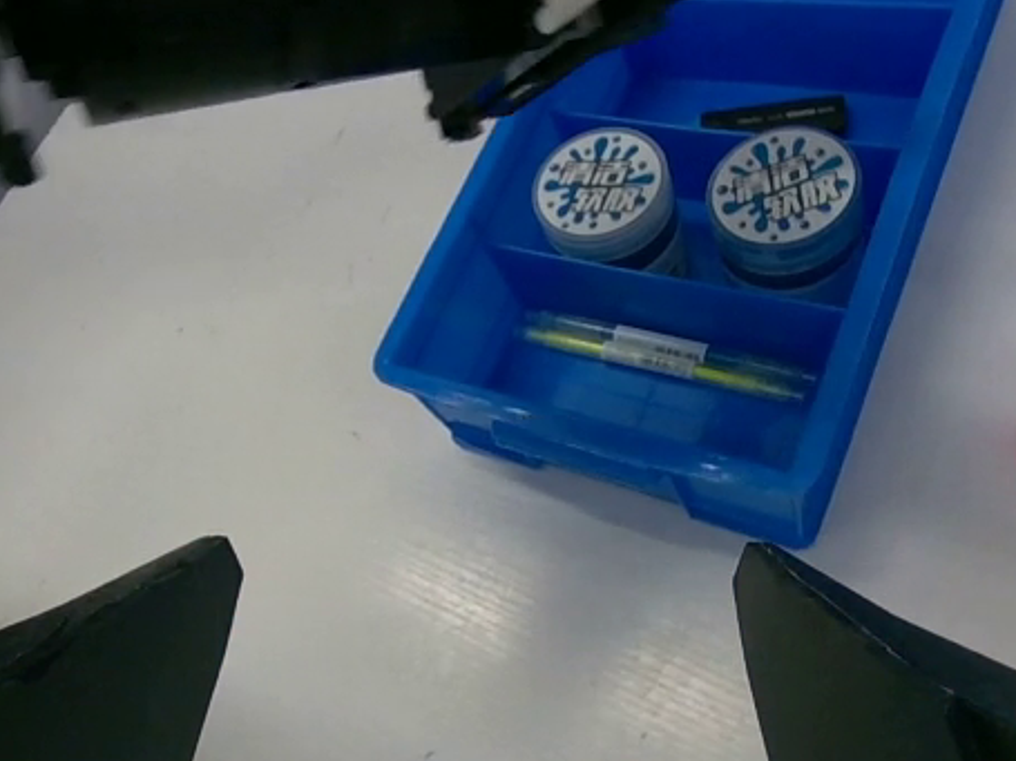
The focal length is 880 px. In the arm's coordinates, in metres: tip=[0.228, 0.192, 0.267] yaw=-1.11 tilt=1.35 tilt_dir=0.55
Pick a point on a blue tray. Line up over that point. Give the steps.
Blue tray: pixel (876, 14)
Where the gripper would land: (725, 751)
Error right in the picture ≈ 0.115 m
Error up in the picture ≈ 0.320 m
Picture right, in the arm's axes = (cos(yaw), sin(yaw)) = (cos(-1.11), sin(-1.11)) = (0.445, -0.896)
Picture up, in the arm's axes = (-sin(yaw), cos(yaw)) = (0.896, 0.445)
Move = error right · picture right + error up · picture up = 0.115 · (0.445, -0.896) + 0.320 · (0.896, 0.445) = (0.338, 0.039) m
Target = tip + move = (0.228, 0.192) + (0.338, 0.039) = (0.566, 0.231) m
Distance to move = √(0.338² + 0.039²) = 0.340 m
Lined up already (within 0.02 m)? 0.340 ≥ 0.02, so no
